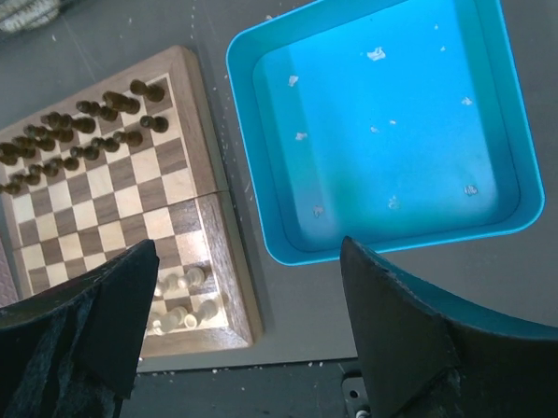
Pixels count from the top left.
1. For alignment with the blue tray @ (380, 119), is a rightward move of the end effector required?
Yep.
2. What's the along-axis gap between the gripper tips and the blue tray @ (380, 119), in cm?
15.8 centimeters.
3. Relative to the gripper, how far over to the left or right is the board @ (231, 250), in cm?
2.1 centimeters left.
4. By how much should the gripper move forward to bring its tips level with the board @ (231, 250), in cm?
9.5 centimeters.
